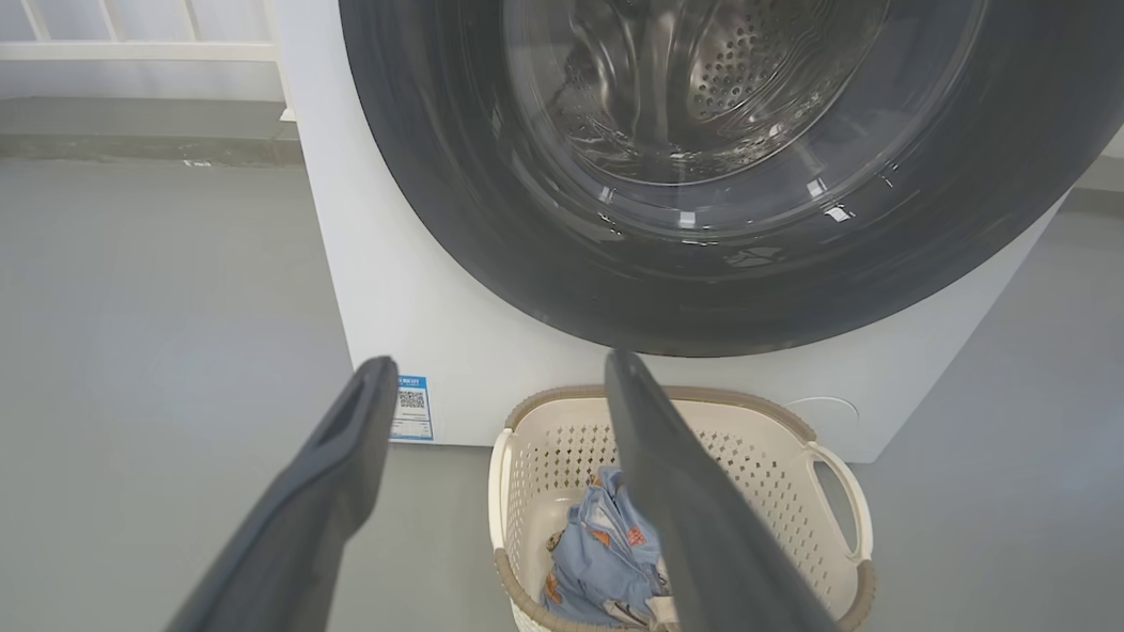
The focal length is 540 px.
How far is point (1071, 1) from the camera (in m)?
0.268
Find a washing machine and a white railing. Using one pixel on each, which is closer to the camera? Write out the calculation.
Washing machine: at (707, 131), depth: about 40.9 cm
White railing: at (118, 49), depth: about 104.9 cm
Comparison: 40.9 < 104.9
Closer: washing machine
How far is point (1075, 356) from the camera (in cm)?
73.0
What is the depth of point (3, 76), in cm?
113.8
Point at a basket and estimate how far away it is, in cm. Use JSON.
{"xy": [555, 441], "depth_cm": 52.7}
